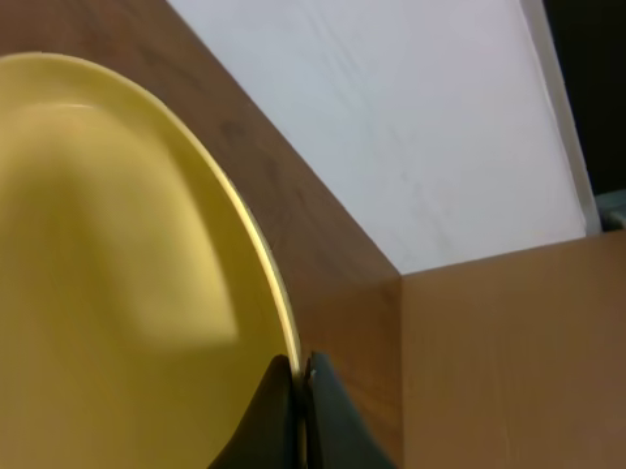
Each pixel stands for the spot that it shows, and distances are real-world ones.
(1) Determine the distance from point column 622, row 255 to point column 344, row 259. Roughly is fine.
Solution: 0.49 m
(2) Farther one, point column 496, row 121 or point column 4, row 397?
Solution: point column 496, row 121
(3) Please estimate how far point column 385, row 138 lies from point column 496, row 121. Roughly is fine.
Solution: 0.16 m
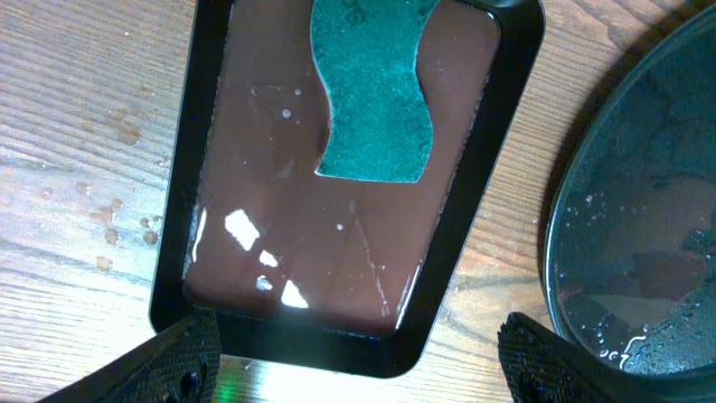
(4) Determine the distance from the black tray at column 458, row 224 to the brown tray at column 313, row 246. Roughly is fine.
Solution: 0.11 m
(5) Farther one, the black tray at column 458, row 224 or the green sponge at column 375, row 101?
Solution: the black tray
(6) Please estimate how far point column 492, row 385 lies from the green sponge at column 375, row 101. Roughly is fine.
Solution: 0.28 m
